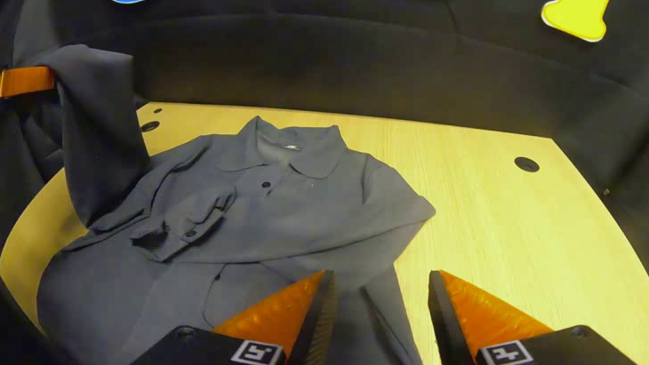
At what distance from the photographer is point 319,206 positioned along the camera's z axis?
1.246ft

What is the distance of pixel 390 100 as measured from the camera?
551 millimetres

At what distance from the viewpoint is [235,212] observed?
0.363 m

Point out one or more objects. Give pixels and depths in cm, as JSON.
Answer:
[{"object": "wooden counter", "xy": [520, 227], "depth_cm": 33.5}, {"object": "grey shirt", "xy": [271, 218], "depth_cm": 34.8}]

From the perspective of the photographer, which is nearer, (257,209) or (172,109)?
(257,209)

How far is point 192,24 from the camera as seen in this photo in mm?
450

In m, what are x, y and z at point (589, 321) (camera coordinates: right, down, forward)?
(0.296, 0.209, 0.187)

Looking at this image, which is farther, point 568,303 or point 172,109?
point 172,109

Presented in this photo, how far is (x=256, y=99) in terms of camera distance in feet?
2.007

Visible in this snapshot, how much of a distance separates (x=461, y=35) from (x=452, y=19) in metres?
0.037

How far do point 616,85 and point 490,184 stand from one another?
44.3cm

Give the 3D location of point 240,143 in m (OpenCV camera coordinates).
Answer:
(-0.161, -0.080, 0.521)

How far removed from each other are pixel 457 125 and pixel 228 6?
559mm

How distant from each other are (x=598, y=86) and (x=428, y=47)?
41.8 centimetres

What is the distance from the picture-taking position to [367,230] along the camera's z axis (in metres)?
0.320

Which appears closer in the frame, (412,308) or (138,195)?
(412,308)

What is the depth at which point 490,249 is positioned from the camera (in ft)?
1.029

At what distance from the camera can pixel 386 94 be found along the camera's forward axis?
0.539m
